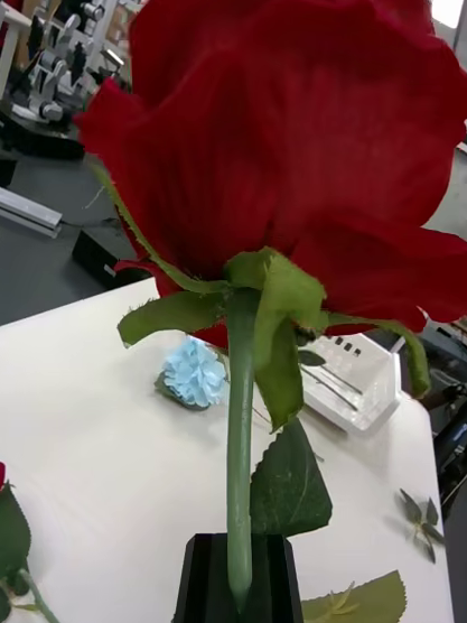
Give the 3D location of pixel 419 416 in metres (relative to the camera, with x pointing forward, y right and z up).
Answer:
(1.080, 0.466, -0.263)

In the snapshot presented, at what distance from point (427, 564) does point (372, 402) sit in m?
0.321

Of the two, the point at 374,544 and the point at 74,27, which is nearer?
the point at 374,544

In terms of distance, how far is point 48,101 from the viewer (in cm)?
371.1

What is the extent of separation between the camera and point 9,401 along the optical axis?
50.5 centimetres

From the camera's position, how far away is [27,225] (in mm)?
2474

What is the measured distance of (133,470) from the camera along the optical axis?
0.511m

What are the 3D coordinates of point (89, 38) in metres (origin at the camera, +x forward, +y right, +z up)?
(3.466, -1.116, 2.113)

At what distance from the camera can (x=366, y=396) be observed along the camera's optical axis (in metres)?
0.961

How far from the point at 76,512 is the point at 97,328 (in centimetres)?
33.3

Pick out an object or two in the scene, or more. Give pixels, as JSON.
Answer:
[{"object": "deep-red artificial rose", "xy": [299, 137]}]

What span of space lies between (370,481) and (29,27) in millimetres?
4359

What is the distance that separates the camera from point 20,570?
1.119 feet

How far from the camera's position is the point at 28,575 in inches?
13.85

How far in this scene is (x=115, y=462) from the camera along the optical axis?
0.507m

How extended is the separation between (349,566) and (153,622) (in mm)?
283

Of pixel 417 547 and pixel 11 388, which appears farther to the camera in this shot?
pixel 417 547

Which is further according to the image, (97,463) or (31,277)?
(31,277)
